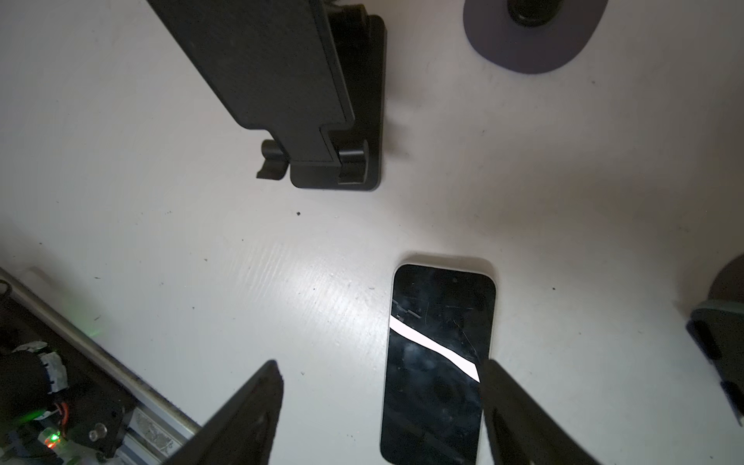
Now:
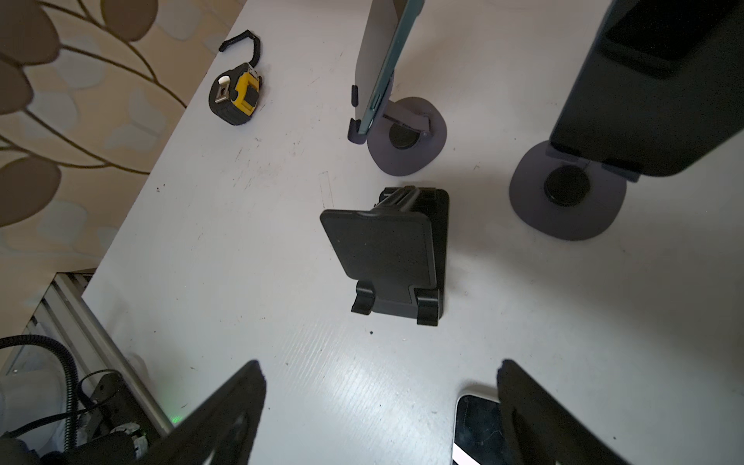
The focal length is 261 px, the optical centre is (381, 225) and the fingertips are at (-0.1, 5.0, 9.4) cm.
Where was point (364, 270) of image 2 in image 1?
[255, 108]
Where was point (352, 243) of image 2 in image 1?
[213, 46]
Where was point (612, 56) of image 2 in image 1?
out of view
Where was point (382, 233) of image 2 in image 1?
[243, 13]
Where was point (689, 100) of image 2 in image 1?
out of view
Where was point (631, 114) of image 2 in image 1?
out of view
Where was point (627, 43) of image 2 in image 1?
out of view
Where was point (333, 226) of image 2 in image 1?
[173, 13]
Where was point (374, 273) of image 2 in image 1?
[272, 112]
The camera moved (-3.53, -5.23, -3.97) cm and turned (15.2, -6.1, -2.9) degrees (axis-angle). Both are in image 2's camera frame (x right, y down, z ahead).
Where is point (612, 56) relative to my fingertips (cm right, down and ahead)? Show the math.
Match in image 1: out of view, so can't triangulate
Estimated depth ≈ 11.7 cm
Right of the camera ≈ 10.4 cm
Down from the camera ≈ -7.1 cm
From the fingertips = (right, down, depth) − fingertips = (10.4, -7.1, 11.7) − (-0.1, 5.0, 9.4) = (10.5, -12.1, 2.3) cm
Would the fingertips close on that exact spot? no
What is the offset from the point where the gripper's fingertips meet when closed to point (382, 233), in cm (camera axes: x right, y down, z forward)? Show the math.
Match in image 1: (243, 13)
Lens distortion: small
Corrected for the turn = (243, 13) rotated by (-15.2, 6.1, 2.9) degrees = (301, 111)
Disparity in y = 111 − 233 = -122 px
Pixels from centre = 111 − 225 = -114 px
Depth = (focal length × move down − pixels from centre × move ahead) ÷ disparity = (261 × (-5.23) − (-114) × (-3.97)) ÷ (-122) = (-1365.03 − 452.58) ÷ (-122) = -1817.61 ÷ (-122) = 14.9 cm
Right of the camera = (x − centre x) × depth ÷ focal length = (382 − 381) × 14.9 ÷ 261 = 0.1 cm
Down from the camera = (y − centre y) × depth ÷ focal length = (233 − 225) × 14.9 ÷ 261 = 0.5 cm
From the fingertips = (right, down, depth) − fingertips = (0.1, 0.5, 14.9) − (-0.1, 5.0, 9.4) = (0.2, -4.5, 5.5) cm
Would the fingertips close on that exact spot? no
